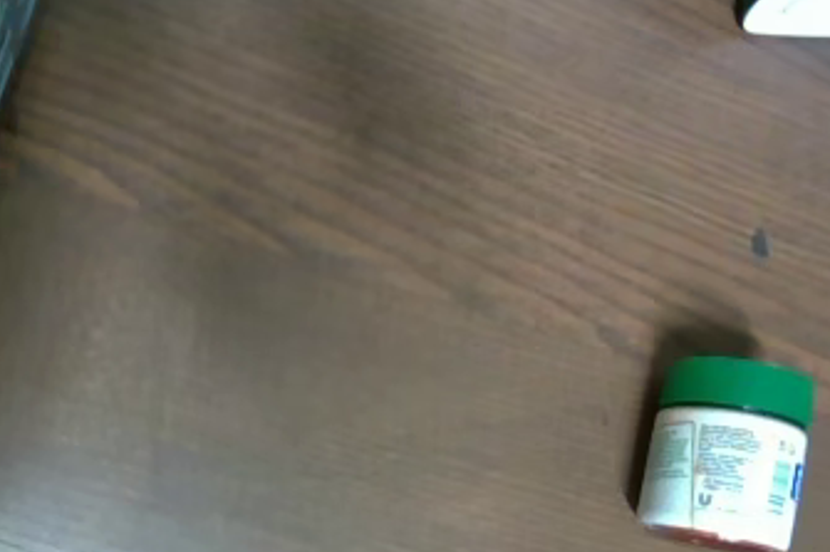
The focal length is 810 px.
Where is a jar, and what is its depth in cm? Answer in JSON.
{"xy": [729, 441], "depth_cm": 36.0}
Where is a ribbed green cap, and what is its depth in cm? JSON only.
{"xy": [747, 384], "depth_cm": 36.3}
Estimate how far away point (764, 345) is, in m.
0.43
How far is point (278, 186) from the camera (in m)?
0.39
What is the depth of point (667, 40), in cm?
43.9
